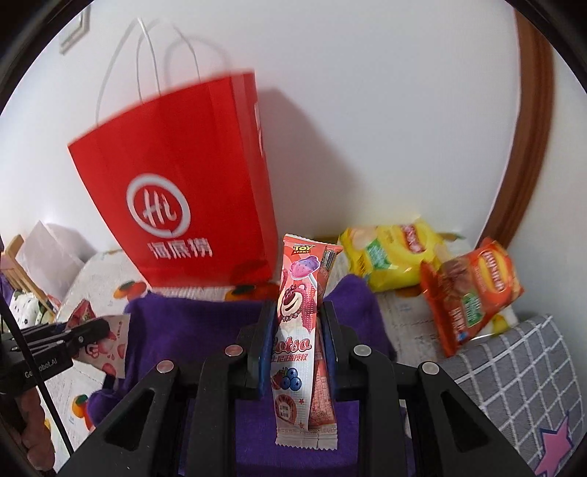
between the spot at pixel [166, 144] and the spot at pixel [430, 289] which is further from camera From the camera's viewpoint, the farther of the spot at pixel [166, 144] and the spot at pixel [430, 289] is the spot at pixel [430, 289].
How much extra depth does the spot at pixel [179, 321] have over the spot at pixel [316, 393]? The depth of the spot at pixel [179, 321] exceeds that of the spot at pixel [316, 393] by 182mm.
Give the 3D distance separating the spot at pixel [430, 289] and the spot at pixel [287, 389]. The segment joining the spot at pixel [430, 289] and the spot at pixel [287, 389] has a length of 243mm.
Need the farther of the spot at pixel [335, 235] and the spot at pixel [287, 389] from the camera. Of the spot at pixel [335, 235] and the spot at pixel [287, 389], the one with the larger depth is the spot at pixel [335, 235].
